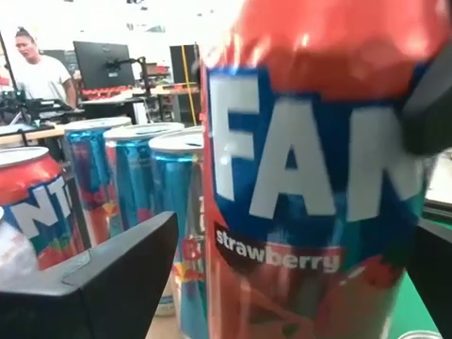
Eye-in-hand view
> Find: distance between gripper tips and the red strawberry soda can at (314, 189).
My estimate: 4.9 cm.
